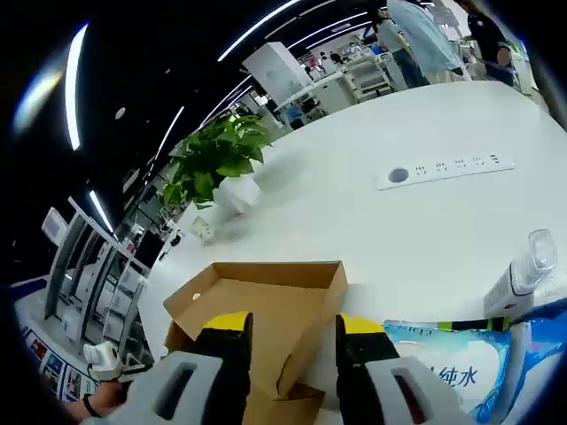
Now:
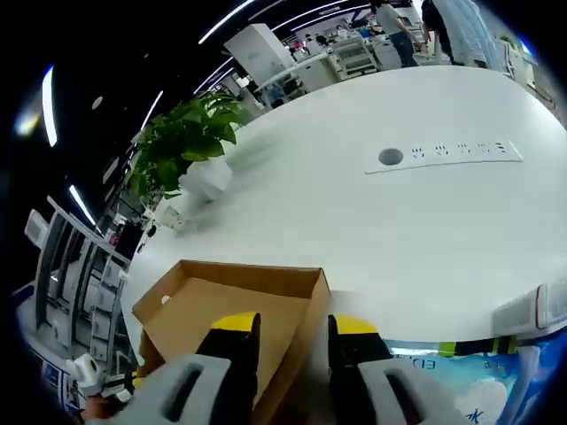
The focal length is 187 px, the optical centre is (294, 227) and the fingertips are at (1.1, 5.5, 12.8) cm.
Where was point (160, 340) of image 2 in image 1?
[191, 330]
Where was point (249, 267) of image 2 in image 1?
[277, 264]
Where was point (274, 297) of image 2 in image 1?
[295, 290]
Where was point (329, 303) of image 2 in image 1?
[345, 292]
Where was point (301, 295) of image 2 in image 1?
[320, 286]
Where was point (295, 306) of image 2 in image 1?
[313, 296]
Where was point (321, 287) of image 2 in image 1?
[339, 277]
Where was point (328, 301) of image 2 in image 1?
[345, 289]
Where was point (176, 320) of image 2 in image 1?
[206, 314]
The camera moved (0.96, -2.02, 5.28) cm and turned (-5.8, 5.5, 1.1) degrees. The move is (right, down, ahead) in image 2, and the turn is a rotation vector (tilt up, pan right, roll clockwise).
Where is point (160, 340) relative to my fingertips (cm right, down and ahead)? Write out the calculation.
In image 1: (191, 330)
Lens distortion: too large to triangulate
Depth by eye: about 18.1 cm
Right of the camera: about -19.2 cm
Down from the camera: about 16.2 cm
Offset = (right, down, depth) - fingertips = (-19.2, 16.2, 18.1) - (1.1, 5.5, 12.8) = (-20.3, 10.7, 5.3) cm
If I closed now, would that point be between the fingertips? no
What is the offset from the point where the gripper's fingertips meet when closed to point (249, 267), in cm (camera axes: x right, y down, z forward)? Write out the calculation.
In image 1: (277, 264)
Lens distortion: small
Without the rotation = (277, 264) rotated by (5.8, -5.5, -1.1) degrees = (260, 245)
Shift in y = 245 - 267 = -22 px
Pixels from centre = 245 - 227 = 18 px
Depth = (focal length * move down - pixels from centre * move ahead) / shift = (187 * (-2.02) - 18 * 5.28) / (-22) = (-377.74 - 95.04) / (-22) = -472.78 / (-22) = 21.5 cm
Right of the camera: about -5.3 cm
Down from the camera: about 4.8 cm
Offset = (right, down, depth) - fingertips = (-5.3, 4.8, 21.5) - (1.1, 5.5, 12.8) = (-6.4, -0.7, 8.7) cm
If I closed now, would that point be between the fingertips? no
